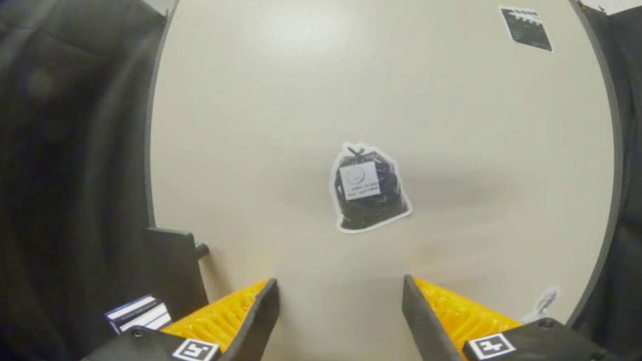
**Give me the depth of the surface at (x=269, y=162).**
15.9 centimetres

**Point to the black bag, then give the depth in cm. It may not be in the frame, in which case answer "can't see it".**
(x=370, y=189), 15.1 centimetres

